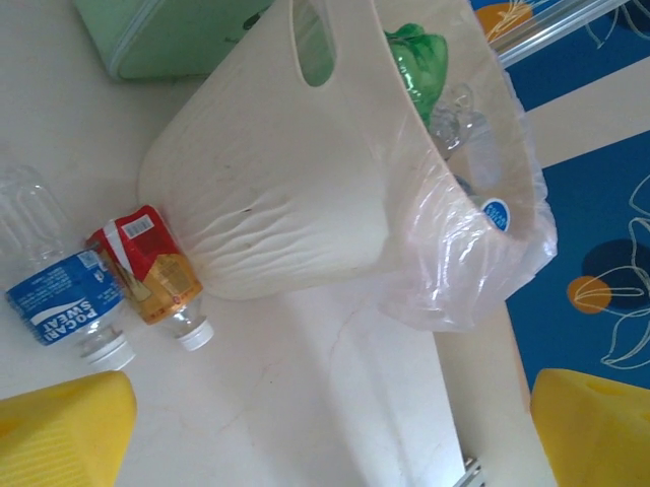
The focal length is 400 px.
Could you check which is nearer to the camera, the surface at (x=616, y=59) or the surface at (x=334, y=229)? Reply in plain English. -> Of the two, the surface at (x=616, y=59) and the surface at (x=334, y=229), the one nearest the camera is the surface at (x=334, y=229).
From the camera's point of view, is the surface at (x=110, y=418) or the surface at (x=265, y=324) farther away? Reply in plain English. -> As for the surface at (x=265, y=324) and the surface at (x=110, y=418), the farther away is the surface at (x=265, y=324).
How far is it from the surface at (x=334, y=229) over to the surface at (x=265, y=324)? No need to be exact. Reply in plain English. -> Taking depth into account, the surface at (x=334, y=229) and the surface at (x=265, y=324) are 24 cm apart.
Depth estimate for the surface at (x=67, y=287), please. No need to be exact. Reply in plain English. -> In camera coordinates, the surface at (x=67, y=287) has a depth of 27 cm.
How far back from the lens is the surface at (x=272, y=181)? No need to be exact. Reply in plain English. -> In this image, the depth of the surface at (x=272, y=181) is roughly 27 cm.
